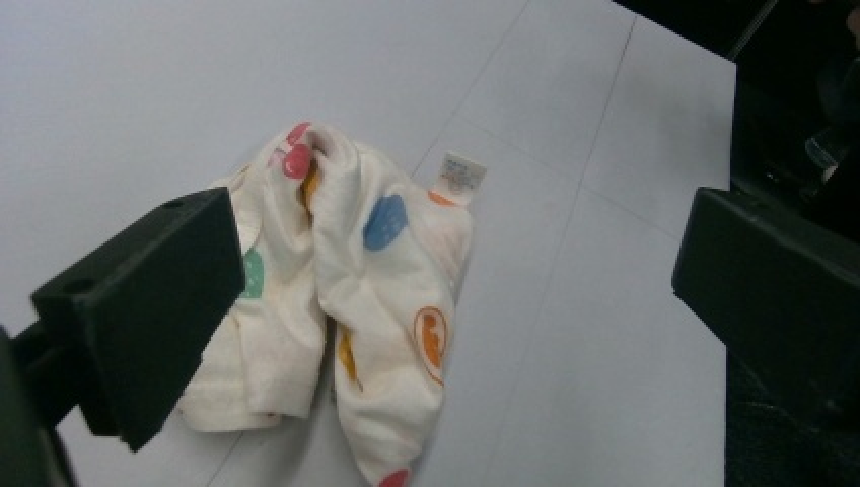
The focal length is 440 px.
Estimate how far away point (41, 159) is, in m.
0.192
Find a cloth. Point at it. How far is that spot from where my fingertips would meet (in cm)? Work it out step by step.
Where the fingertips would meet: at (449, 224), depth ≈ 10.8 cm
Cloth: at (345, 305), depth ≈ 16.4 cm
Forward = object depth - fingertip depth = 16.4 - 10.8 = 5.6 cm
Right of the fingertips ≈ -3.6 cm
Down from the fingertips ≈ 2.8 cm
Total distance = sqrt(forward^2 + right^2 + down^2) = sqrt(5.6^2 + (-3.6)^2 + 2.8^2) = 7.2 cm
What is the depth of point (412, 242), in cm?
17.7
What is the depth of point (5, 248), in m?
0.170
